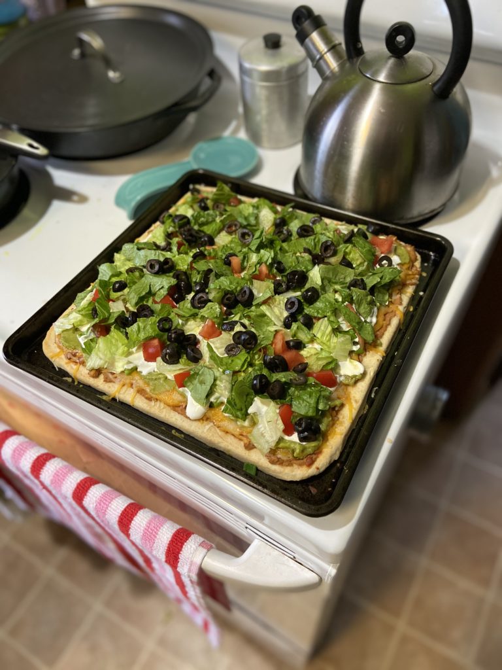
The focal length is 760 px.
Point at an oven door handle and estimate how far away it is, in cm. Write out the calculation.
Position in the image: (261, 568)
Edge pixels: (203, 559), (319, 578)
Size in pixels = √((319 − 203)² + (578 − 559)²) = 118 px
Physical size ≈ 10.7 cm
Distance from the camera = focal length × physical size ÷ size in pixels = 760 × 10.7 ÷ 118 = 68.9 cm
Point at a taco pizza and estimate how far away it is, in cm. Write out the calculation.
Position in the image: (242, 328)
Edge pixels: (49, 330), (399, 325)
Size in pixels = √((399 − 49)² + (330 − 325)²) = 350 px
Physical size ≈ 34.8 cm
Distance from the camera = focal length × physical size ÷ size in pixels = 760 × 34.8 ÷ 350 = 75.6 cm
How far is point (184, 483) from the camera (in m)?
0.731
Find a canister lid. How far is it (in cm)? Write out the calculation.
Position in the image: (272, 58)
Edge pixels: (239, 58), (306, 58)
Size in pixels = 306 − 239 = 67 px
Physical size ≈ 8.3 cm
Distance from the camera = focal length × physical size ÷ size in pixels = 760 × 8.3 ÷ 67 = 94.1 cm
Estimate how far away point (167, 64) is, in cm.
101.3
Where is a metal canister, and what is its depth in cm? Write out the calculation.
Position in the image: (274, 90)
Edge pixels: (271, 33), (276, 148)
Size in pixels = √((276 − 271)² + (148 − 33)²) = 115 px
Physical size ≈ 14.4 cm
Distance from the camera = focal length × physical size ÷ size in pixels = 760 × 14.4 ÷ 115 = 95.2 cm
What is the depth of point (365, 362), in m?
0.736
